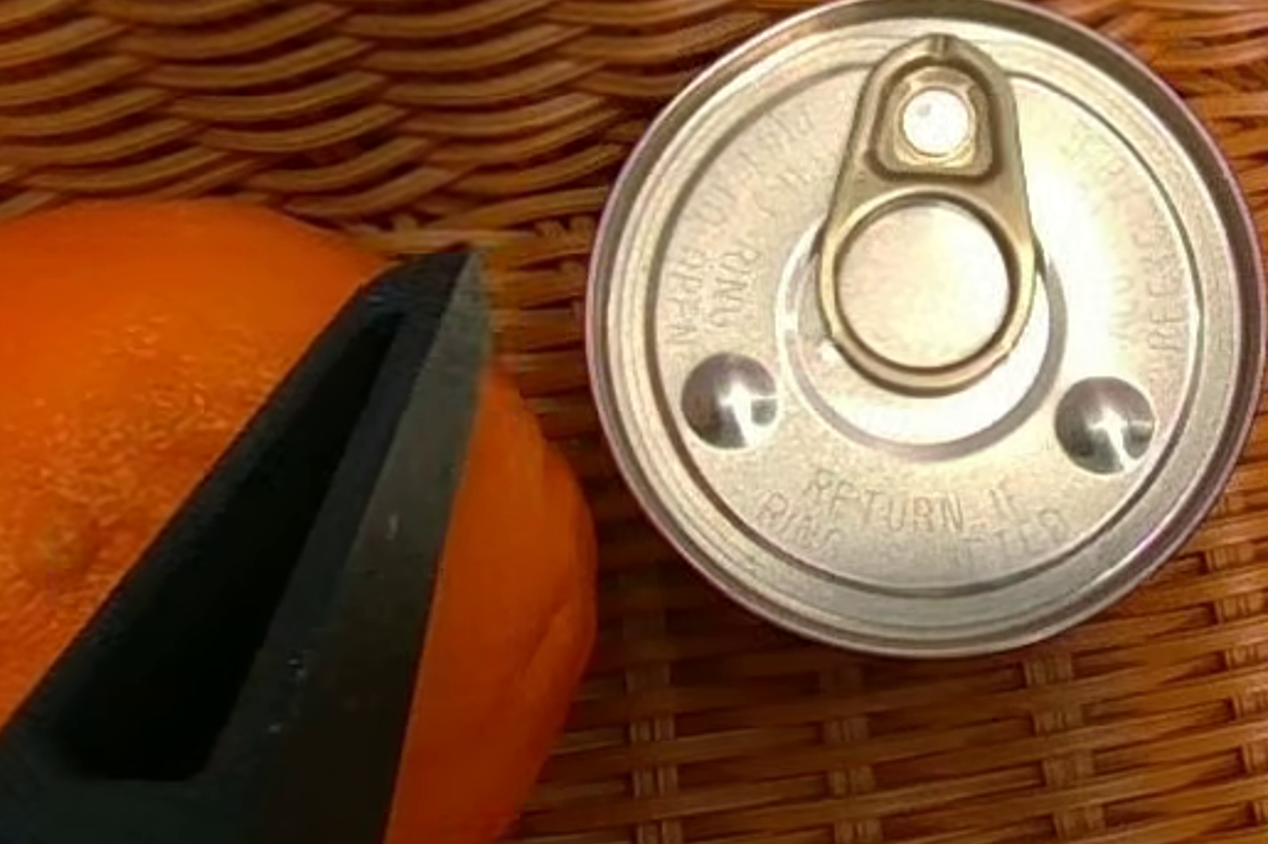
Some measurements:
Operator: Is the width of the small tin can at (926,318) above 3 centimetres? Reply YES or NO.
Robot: YES
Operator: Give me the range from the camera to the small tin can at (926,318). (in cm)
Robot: 17.3
